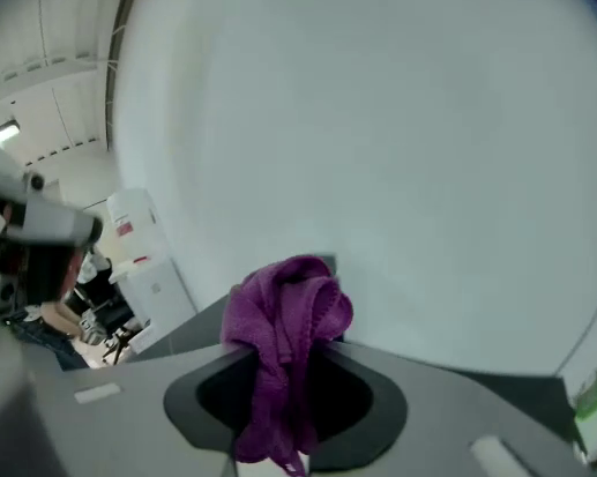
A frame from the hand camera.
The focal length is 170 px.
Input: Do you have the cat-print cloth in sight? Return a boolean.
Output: False
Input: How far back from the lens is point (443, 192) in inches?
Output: Around 5.9 in.
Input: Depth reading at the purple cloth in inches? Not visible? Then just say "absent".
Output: Around 3.7 in.
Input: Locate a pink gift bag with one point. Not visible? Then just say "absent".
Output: absent
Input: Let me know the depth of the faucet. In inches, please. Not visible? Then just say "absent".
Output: absent
